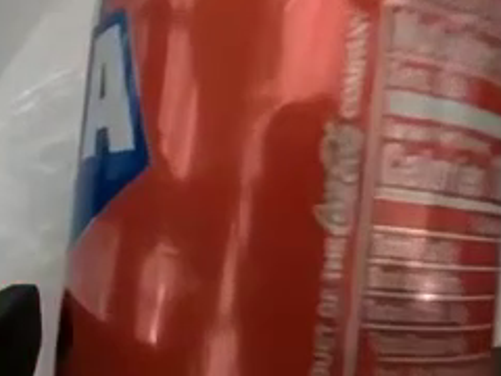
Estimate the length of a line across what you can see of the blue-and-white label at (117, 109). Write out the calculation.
True size ~ 2.3 cm
Endpoints: (108, 200), (127, 17)
Size in pixels = sqrt((127 - 108)**2 + (200 - 17)**2) = 184 px
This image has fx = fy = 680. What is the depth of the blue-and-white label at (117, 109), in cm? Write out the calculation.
Depth = focal length * true size / size in pixels = 680 * 2.3 / 184 = 8.5 cm
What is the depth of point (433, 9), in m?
0.079
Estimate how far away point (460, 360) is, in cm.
8.0
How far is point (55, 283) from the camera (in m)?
0.137
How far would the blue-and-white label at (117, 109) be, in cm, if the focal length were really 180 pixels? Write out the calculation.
Depth = focal length * true size / size in pixels = 180 * 2.3 / 184 = 2.2 cm
